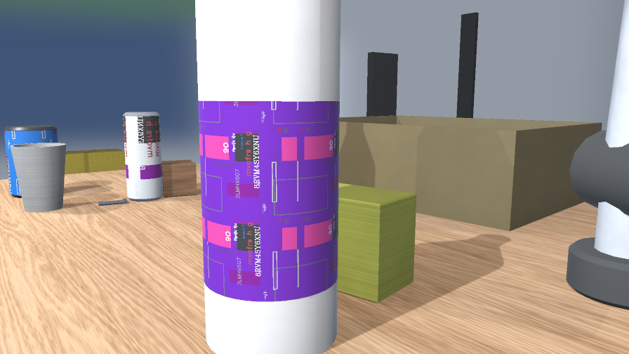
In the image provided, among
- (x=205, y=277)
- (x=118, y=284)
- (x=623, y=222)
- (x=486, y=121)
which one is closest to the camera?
(x=205, y=277)

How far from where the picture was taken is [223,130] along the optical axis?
0.281 m

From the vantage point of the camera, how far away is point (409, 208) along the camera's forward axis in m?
0.411

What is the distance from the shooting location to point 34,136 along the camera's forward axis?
0.770 meters

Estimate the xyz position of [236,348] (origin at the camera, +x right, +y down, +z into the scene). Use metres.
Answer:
(-0.046, 0.102, 0.299)

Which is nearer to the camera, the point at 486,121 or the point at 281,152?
the point at 281,152

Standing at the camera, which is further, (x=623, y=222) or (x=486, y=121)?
(x=486, y=121)

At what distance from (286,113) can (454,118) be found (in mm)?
752

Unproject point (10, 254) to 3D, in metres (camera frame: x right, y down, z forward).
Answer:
(-0.306, 0.078, 0.504)

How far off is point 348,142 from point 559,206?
313 millimetres

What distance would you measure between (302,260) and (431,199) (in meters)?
0.416

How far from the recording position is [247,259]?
28.8cm

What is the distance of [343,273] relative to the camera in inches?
15.88

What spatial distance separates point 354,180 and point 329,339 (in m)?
0.466

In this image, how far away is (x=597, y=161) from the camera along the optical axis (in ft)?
1.307

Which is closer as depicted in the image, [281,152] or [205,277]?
[281,152]

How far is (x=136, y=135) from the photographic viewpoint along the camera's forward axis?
0.741m

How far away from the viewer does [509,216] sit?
59.7 cm

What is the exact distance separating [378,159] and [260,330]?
0.472 meters

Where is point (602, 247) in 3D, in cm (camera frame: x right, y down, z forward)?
(23.1, 5.7, 40.2)

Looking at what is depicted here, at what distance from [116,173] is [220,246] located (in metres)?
0.821

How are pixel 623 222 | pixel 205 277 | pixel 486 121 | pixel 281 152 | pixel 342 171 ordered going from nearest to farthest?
pixel 281 152
pixel 205 277
pixel 623 222
pixel 342 171
pixel 486 121

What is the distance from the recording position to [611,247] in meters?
0.395
